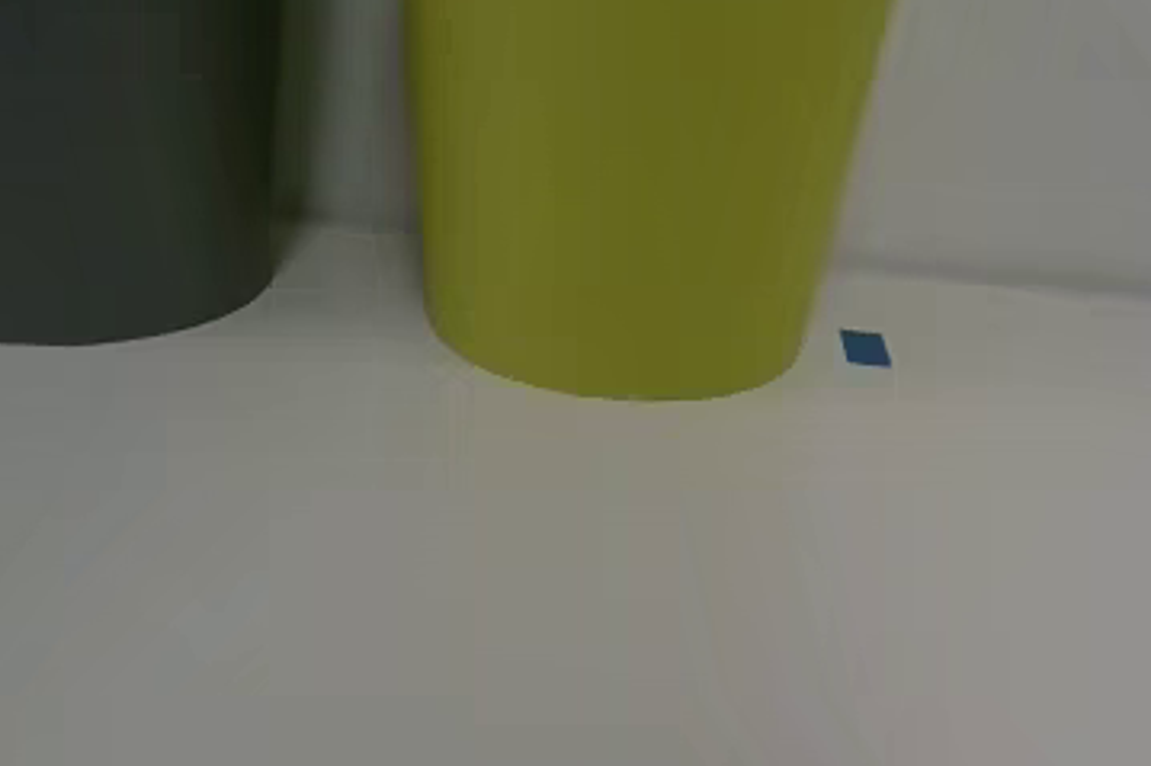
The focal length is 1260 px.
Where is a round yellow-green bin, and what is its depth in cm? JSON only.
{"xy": [646, 1], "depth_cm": 39.2}
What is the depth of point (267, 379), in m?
0.46
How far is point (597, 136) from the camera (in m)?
0.42
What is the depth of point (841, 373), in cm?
51.3
